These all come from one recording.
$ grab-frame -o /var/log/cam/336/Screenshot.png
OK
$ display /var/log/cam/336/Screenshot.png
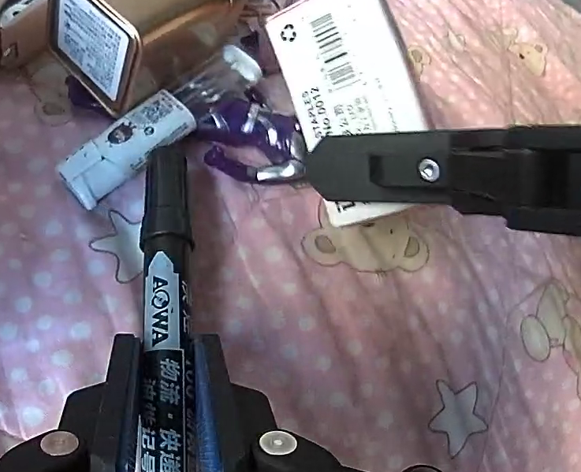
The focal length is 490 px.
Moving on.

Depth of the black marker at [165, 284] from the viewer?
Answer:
Approximately 4.9 in
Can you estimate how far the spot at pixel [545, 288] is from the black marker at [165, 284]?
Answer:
Approximately 7.4 in
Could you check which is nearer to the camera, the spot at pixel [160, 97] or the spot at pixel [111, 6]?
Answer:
The spot at pixel [111, 6]
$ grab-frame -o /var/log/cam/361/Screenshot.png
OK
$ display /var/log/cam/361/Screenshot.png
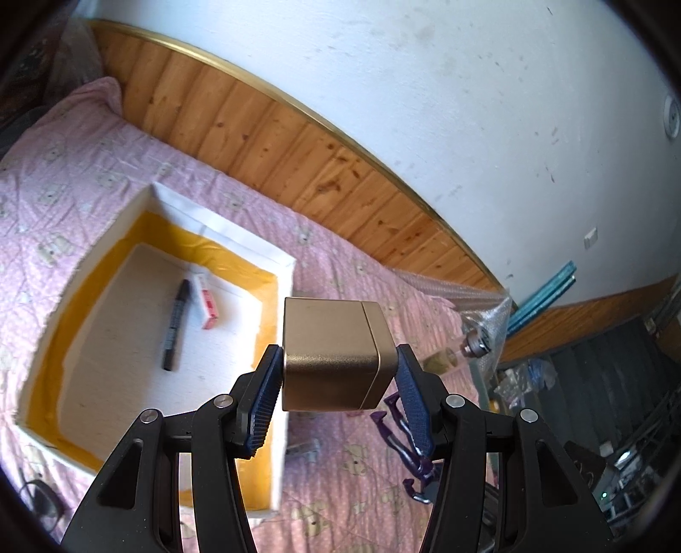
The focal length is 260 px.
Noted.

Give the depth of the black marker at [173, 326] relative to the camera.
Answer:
Approximately 11.3 in
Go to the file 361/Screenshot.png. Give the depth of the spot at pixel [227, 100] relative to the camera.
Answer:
Approximately 16.6 in
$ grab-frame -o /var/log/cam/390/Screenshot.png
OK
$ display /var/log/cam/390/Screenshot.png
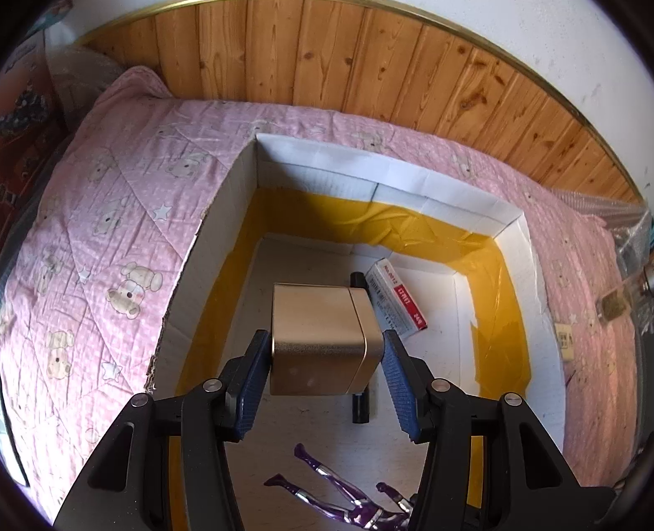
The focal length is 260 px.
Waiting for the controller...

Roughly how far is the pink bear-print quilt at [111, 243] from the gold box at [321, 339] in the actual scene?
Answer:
Approximately 11.1 in
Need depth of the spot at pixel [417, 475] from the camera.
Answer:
Approximately 6.4 in
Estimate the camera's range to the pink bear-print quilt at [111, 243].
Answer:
Approximately 8.8 in
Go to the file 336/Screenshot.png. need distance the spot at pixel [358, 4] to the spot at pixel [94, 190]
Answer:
Approximately 4.0 in
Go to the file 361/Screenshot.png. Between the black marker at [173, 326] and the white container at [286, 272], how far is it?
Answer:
Approximately 6.6 in
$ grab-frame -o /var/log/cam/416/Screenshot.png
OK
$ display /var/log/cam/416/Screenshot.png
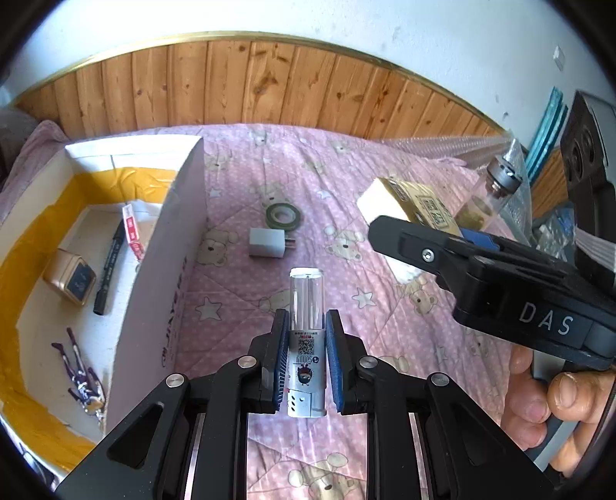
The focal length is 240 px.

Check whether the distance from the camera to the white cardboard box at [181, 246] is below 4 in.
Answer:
No
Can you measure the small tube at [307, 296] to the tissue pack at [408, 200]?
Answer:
Approximately 2.9 in
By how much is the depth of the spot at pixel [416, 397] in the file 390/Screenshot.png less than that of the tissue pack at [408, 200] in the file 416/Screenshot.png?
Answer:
1.7 in
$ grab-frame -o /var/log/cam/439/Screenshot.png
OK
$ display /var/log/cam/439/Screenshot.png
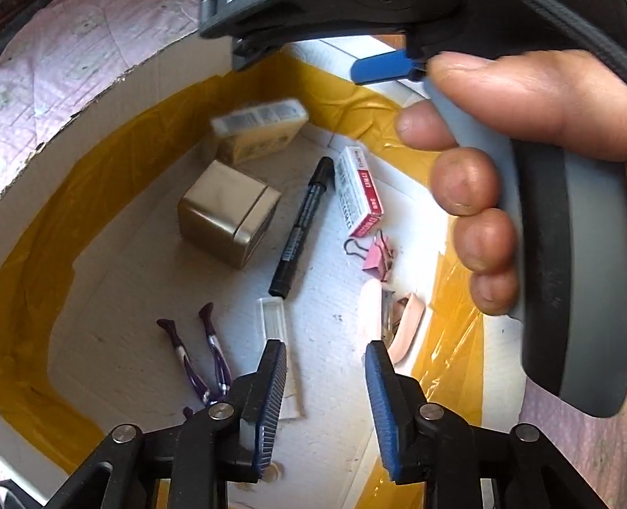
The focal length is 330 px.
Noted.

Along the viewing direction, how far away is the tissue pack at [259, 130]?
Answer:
Approximately 9.0 in
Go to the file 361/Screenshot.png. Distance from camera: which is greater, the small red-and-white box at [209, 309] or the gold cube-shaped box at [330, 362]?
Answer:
The small red-and-white box
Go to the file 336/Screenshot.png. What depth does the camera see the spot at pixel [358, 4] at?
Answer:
Approximately 5.2 in
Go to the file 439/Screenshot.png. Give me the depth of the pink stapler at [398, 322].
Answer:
Approximately 8.8 in
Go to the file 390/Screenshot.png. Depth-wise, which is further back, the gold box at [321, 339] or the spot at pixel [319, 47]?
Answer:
The spot at pixel [319, 47]
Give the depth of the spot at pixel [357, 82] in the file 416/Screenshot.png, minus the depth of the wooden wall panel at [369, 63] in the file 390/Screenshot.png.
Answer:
4.5 in
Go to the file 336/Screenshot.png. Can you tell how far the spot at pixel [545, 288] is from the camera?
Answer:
Approximately 8.6 in
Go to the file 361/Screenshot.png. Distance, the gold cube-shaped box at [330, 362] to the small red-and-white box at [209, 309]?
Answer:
Approximately 10.3 in
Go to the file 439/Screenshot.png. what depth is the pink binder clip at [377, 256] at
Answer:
Approximately 10.0 in
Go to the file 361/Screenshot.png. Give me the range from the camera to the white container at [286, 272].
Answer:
Approximately 13.7 in
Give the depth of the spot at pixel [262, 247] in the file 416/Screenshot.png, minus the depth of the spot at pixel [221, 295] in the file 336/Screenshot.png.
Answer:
4.7 in
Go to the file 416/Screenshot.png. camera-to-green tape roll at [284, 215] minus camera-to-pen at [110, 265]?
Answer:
Approximately 4.5 in
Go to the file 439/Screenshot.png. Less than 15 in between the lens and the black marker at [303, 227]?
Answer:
Yes
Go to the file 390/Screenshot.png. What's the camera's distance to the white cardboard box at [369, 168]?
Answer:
Approximately 6.5 in
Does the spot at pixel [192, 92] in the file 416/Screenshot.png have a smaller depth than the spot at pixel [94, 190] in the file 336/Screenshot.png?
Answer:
No
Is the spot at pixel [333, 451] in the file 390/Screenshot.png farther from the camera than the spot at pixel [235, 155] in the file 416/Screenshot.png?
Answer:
No
